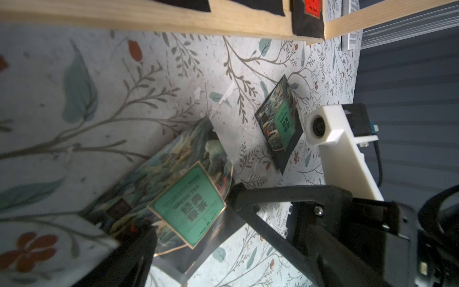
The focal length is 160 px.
How much lateral travel brings the tool tip in line with the raised green tea bag at [183, 206]?
Options: left by 3 cm | right by 3 cm
left by 3 cm
Along the approach axis, how far is the flat green tea bag at [279, 124] ahead of the jaws?
Options: 33 cm | 19 cm | 11 cm
11 cm
Up or down in my own frame, to aim at the flat green tea bag at [279, 124]?
Options: down | up
up
Relative to where the hand is now, is the flat green tea bag at [279, 124] left or right?
Options: left | right
right
